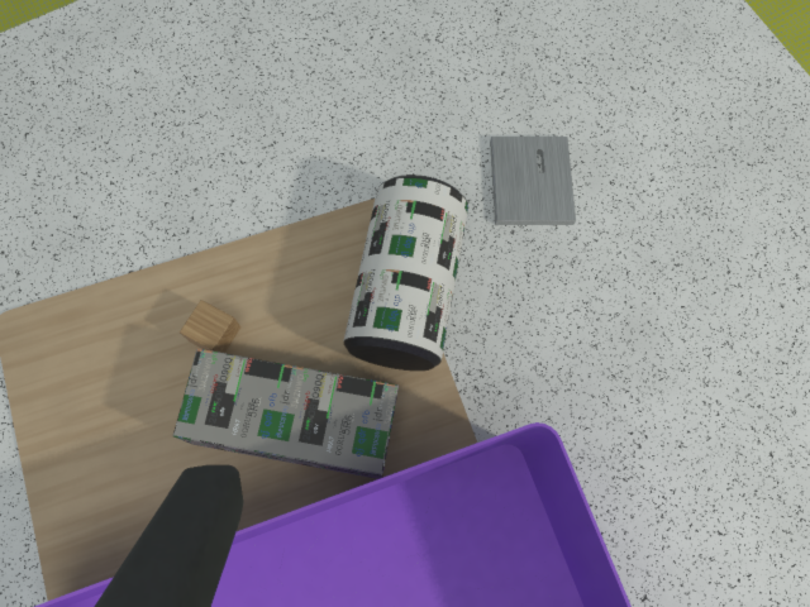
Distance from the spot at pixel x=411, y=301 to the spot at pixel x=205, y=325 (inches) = 5.6
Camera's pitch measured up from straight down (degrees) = 17
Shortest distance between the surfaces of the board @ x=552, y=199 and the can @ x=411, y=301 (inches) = 1.2
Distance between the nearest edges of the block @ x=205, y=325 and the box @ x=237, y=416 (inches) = 0.2
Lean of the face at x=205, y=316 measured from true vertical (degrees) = 90
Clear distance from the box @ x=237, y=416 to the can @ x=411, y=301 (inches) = 0.7
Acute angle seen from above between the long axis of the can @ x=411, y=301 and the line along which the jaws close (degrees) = 79
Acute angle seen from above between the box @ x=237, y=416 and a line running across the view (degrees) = 10
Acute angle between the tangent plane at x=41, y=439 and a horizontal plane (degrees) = 0
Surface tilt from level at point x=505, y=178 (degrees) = 0
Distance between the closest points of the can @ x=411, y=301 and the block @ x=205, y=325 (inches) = 3.0
